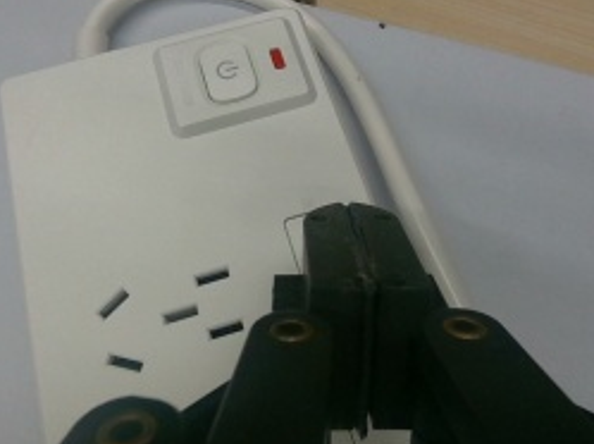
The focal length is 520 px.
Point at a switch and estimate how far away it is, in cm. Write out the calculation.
Location: (225, 63)
Edges: (203, 79), (251, 65)
Span in the image = sqrt((251 - 203)^2 + (79 - 65)^2) = 50 px
Physical span: about 1.3 cm
Distance = focal length * physical span / span in the image = 520 * 1.3 / 50 = 13.5 cm
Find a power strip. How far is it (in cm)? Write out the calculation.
Location: (180, 146)
Edges: (21, 265), (361, 179)
Span in the image = sqrt((361 - 21)^2 + (265 - 179)^2) = 351 px
Physical span: about 8.4 cm
Distance = focal length * physical span / span in the image = 520 * 8.4 / 351 = 12.4 cm
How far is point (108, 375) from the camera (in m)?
0.11
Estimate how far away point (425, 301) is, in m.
0.08
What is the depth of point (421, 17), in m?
0.20
